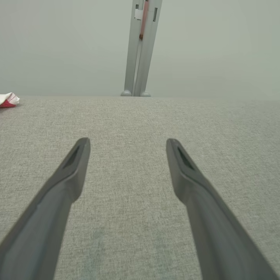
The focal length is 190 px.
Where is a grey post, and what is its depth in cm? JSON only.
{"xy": [145, 47], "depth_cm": 59.8}
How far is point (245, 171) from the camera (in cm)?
21.9
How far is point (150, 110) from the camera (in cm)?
32.2
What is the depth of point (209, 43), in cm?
61.6
